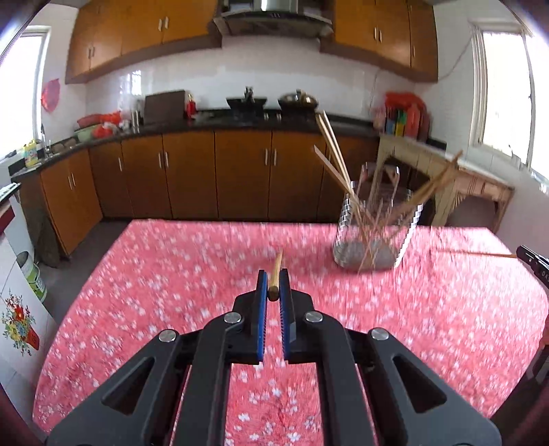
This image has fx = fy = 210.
Q: What is the true 3D distance from the red floral tablecloth located at (172,274) to the spot at pixel (356,73) (metres)? A rough figure will do. Digits only. If something is missing from the image, reply can't see it.
A: 2.1
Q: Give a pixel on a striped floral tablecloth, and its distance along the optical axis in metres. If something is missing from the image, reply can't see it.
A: can't see it
Q: If I'm looking through this camera, how far away is the spot at pixel (132,70) (metres)? A rough figure will do. Digits only.
A: 1.2
Q: Now find how far the spot at pixel (433,98) is from the spot at pixel (203,87). (Unit: metres) A rough figure will do. Digits only.
A: 2.1
